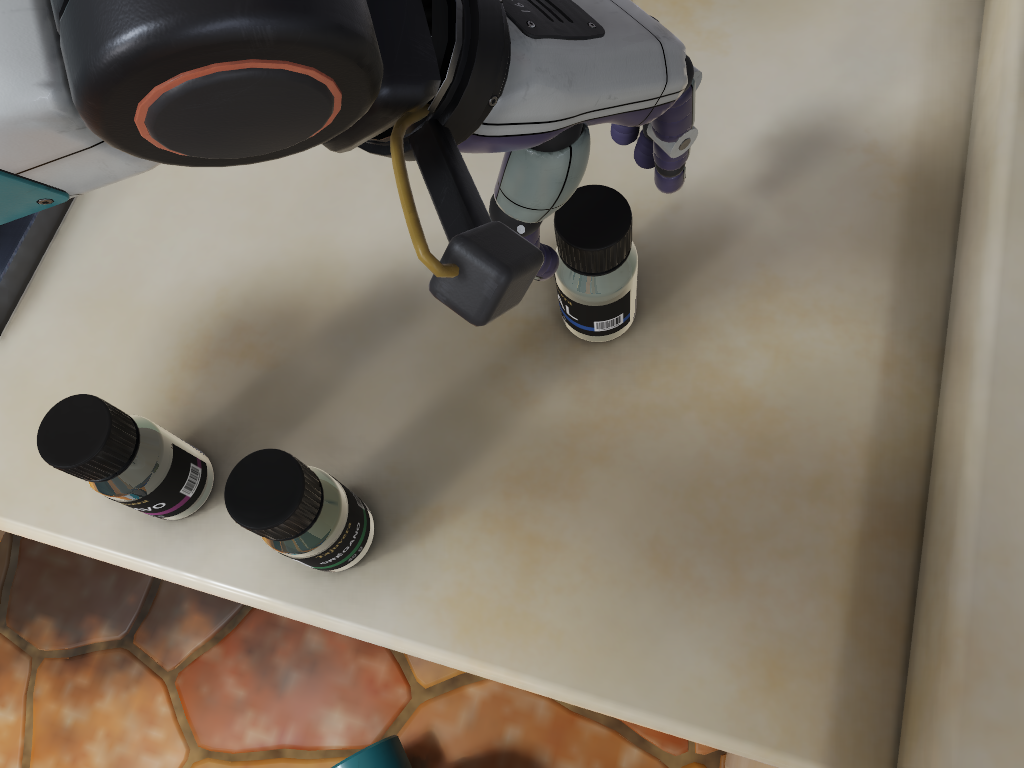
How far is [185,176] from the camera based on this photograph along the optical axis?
0.558 meters

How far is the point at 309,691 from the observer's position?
1297mm

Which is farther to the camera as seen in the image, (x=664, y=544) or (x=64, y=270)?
(x=64, y=270)

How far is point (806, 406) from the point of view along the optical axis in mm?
444

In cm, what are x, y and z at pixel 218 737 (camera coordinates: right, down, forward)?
(-46.4, 55.9, 128.9)

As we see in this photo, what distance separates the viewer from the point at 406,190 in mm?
198

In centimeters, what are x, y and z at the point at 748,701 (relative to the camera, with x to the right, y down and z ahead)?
(11.4, 15.4, 39.4)

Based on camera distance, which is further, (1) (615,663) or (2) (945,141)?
(2) (945,141)

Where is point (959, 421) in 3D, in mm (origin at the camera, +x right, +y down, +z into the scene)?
(217, 18, 396)

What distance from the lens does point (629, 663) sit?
0.407 m

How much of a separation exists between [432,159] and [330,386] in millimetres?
276

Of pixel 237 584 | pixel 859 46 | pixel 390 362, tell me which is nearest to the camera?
pixel 237 584

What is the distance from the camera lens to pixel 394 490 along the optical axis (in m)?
0.456

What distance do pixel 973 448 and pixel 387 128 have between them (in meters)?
0.306

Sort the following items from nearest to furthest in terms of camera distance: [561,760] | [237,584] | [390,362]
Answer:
[237,584], [390,362], [561,760]

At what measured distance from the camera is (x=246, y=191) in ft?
1.795

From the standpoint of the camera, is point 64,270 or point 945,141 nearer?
point 945,141

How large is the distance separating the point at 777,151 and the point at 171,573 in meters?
0.438

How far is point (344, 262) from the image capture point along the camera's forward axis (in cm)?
51.6

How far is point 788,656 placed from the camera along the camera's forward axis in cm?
39.9

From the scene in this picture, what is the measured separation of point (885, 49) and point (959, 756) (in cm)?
41.8

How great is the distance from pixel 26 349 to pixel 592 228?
0.379 m

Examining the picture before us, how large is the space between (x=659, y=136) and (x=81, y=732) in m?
1.405
